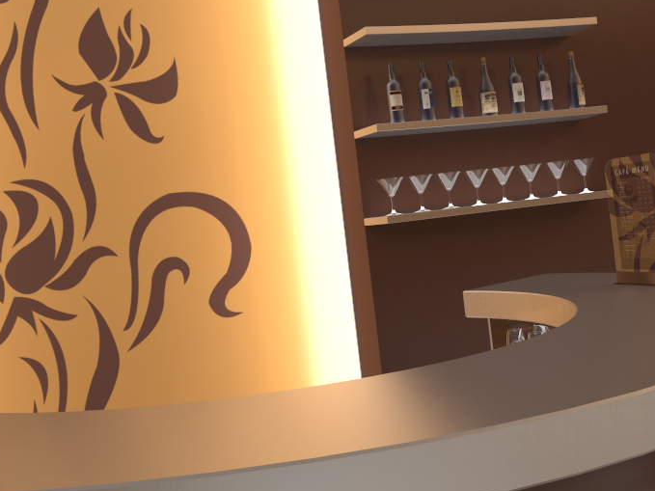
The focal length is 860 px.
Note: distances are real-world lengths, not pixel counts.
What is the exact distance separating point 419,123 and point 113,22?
5.41 ft

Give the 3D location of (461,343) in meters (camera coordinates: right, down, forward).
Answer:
(0.67, 0.49, 4.30)

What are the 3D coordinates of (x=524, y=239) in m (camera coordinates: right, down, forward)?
(1.01, -0.03, 4.42)

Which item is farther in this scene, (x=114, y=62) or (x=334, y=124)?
(x=334, y=124)

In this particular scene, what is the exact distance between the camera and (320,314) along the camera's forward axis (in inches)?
191

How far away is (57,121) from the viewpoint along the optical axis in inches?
163

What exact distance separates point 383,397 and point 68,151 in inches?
121

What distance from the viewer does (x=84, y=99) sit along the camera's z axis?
13.8 feet

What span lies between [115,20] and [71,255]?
47.5 inches

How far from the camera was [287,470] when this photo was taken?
1.17 metres

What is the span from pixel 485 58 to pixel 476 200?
0.73m

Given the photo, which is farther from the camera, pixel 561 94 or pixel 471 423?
pixel 561 94

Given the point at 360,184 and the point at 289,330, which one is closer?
the point at 360,184

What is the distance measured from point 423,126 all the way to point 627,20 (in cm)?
145

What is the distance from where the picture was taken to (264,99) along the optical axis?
4716 mm

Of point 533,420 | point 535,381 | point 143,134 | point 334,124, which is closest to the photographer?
point 533,420

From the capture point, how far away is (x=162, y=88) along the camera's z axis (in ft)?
14.5

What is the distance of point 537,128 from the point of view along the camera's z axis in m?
4.44

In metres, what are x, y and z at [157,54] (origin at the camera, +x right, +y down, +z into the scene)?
(-0.88, -0.99, 4.41)

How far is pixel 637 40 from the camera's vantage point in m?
4.56

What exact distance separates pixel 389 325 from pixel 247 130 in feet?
4.43

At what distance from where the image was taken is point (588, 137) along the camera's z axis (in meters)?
4.51

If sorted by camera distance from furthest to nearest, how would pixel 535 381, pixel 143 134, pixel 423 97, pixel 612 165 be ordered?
1. pixel 143 134
2. pixel 423 97
3. pixel 612 165
4. pixel 535 381
